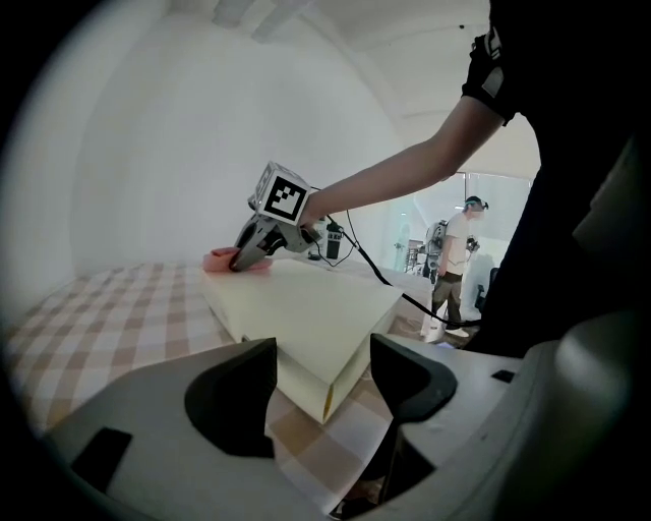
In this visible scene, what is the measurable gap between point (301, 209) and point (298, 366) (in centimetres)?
21.5

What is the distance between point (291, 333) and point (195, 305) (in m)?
0.250

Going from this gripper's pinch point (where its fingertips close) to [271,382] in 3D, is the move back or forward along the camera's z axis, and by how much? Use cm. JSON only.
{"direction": "back", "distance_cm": 4.1}

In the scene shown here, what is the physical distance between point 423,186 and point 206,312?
1.449 ft

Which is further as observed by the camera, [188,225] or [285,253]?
[285,253]

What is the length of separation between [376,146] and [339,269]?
1175 millimetres

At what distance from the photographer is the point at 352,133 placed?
87.6cm

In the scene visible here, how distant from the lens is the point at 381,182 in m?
0.236

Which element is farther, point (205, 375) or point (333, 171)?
point (333, 171)

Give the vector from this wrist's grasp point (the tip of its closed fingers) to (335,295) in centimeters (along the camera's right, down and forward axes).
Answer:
(0.2, -1.6, 4.6)

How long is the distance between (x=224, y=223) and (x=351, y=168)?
33.65 inches

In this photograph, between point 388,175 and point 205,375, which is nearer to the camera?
point 205,375

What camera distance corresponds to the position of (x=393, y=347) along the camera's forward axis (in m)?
0.067

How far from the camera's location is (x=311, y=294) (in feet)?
0.505

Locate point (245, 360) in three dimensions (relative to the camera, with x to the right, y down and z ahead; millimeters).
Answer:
(-34, 43, 54)

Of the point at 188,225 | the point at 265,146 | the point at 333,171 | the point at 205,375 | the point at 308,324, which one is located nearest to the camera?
the point at 205,375

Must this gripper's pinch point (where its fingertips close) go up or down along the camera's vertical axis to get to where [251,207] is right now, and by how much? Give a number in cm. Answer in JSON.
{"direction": "up", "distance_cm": 14.9}

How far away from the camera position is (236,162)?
485mm

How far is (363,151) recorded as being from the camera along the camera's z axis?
997 mm

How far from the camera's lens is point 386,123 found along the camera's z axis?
3.784 ft

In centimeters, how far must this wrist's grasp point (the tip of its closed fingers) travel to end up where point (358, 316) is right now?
2.6

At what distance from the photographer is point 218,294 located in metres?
0.172

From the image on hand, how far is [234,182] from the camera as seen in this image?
504mm

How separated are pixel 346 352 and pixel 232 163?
0.683 m

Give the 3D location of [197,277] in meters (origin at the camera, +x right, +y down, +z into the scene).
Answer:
(-0.351, 0.049, 0.350)

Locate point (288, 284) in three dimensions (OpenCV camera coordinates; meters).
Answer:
(-0.043, 0.029, 0.176)

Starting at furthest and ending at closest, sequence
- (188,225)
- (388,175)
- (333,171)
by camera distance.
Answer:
1. (333,171)
2. (188,225)
3. (388,175)
